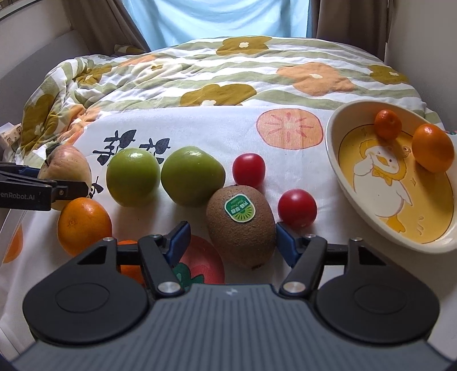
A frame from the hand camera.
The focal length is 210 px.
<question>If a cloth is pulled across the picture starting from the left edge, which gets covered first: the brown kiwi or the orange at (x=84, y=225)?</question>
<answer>the orange</answer>
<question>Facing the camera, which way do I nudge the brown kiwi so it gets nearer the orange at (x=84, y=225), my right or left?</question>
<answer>right</answer>
